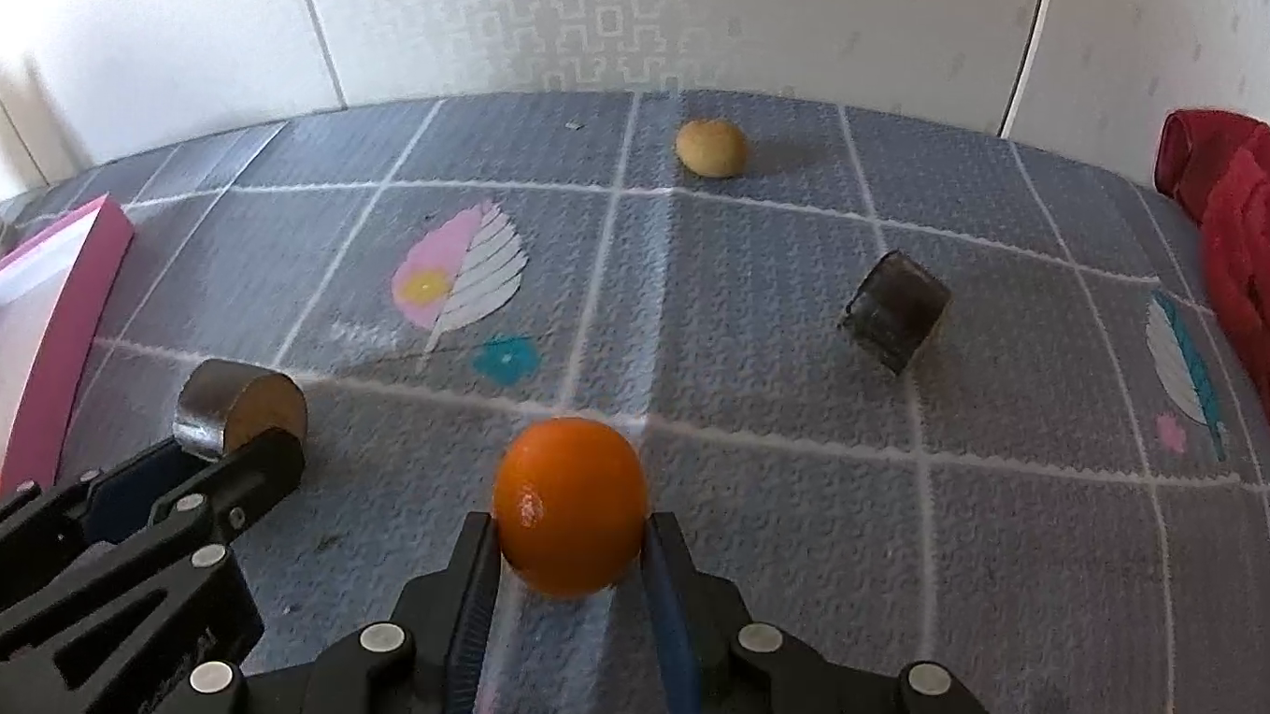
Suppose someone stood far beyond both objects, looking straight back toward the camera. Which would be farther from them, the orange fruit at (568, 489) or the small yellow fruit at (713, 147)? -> the orange fruit
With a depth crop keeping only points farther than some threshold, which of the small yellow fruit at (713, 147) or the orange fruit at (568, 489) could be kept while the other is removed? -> the small yellow fruit
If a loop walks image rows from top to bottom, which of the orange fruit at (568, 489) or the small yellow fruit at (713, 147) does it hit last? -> the orange fruit
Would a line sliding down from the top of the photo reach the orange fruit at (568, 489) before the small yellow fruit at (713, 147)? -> no
